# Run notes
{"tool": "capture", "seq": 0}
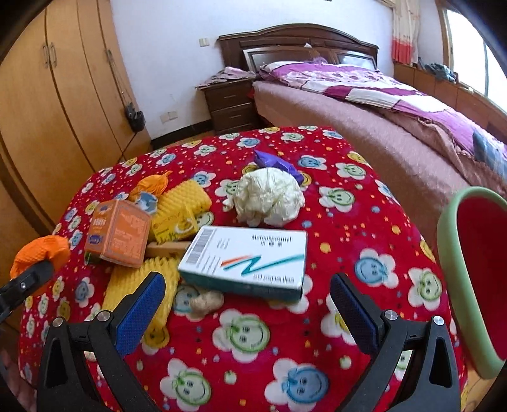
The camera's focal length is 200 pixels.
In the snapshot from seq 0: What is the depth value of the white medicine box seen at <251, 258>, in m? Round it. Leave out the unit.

0.13

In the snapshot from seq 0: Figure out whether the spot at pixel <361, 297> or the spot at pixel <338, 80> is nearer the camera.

spot at pixel <361, 297>

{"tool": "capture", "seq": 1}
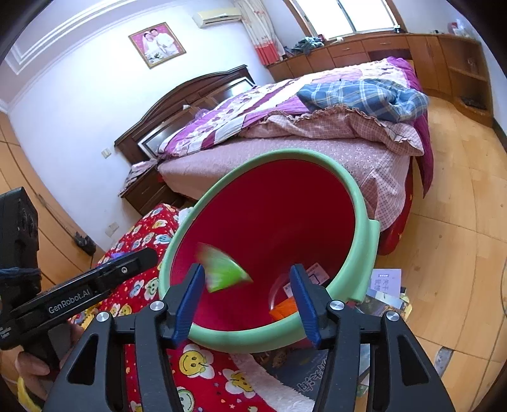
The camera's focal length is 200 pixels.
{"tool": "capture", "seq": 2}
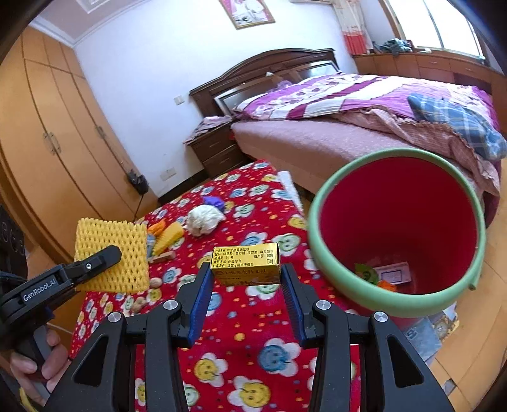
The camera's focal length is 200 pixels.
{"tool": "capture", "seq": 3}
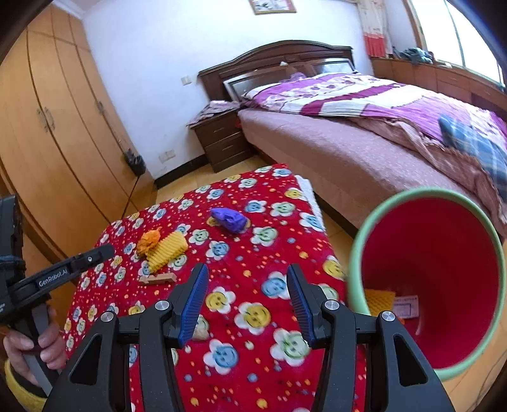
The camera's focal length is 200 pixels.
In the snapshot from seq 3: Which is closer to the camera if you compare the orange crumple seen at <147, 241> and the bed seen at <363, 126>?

orange crumple

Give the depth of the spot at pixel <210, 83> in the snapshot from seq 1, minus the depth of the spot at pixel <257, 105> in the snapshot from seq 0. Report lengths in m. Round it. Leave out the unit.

0.66

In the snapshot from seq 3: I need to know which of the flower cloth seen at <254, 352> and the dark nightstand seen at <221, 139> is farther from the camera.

dark nightstand

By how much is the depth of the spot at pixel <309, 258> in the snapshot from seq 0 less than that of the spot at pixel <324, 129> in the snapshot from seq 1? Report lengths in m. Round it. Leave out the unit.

0.32

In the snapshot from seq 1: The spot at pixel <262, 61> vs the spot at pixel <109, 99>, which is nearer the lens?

spot at pixel <109, 99>

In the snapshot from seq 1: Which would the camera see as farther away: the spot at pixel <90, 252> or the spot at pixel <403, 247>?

spot at pixel <90, 252>

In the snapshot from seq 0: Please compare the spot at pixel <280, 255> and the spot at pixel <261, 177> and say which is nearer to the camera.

spot at pixel <280, 255>

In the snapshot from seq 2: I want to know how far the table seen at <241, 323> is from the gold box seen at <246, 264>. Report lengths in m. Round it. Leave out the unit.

0.11

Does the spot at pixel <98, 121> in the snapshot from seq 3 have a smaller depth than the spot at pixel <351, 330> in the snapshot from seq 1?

no

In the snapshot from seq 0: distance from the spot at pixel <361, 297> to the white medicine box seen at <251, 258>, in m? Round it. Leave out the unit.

0.08

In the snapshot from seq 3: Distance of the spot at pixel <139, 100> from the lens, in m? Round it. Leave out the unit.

1.47

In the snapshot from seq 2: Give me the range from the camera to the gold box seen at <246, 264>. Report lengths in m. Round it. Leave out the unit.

0.11

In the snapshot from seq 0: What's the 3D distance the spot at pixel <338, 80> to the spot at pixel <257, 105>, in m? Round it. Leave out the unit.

0.69

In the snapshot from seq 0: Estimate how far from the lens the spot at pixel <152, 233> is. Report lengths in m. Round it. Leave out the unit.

0.17

